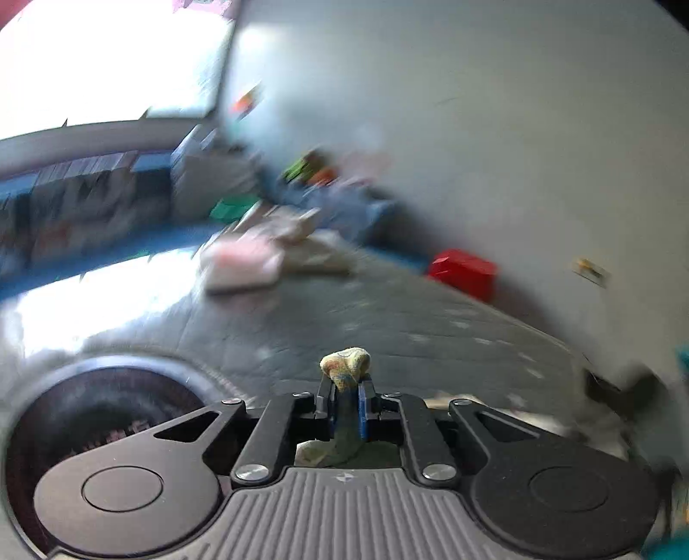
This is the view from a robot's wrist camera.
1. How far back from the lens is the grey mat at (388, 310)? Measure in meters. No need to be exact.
0.5
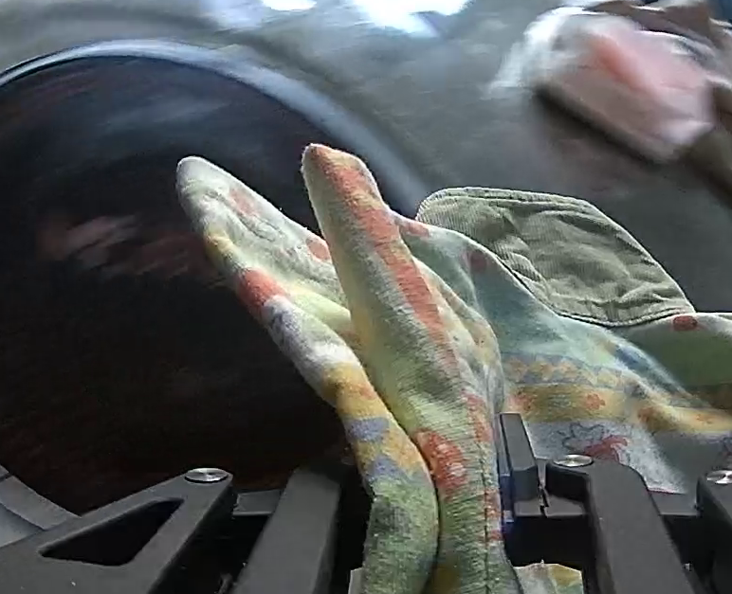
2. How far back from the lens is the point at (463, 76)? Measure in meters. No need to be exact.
0.4
